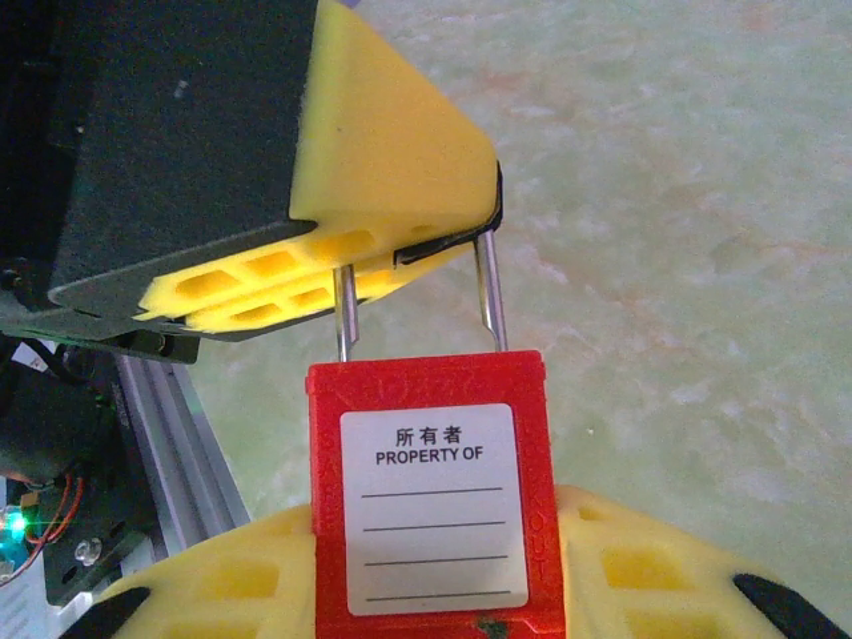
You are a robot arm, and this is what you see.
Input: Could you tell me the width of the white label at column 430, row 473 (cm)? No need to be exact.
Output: 3
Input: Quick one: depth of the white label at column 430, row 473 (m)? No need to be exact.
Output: 0.08
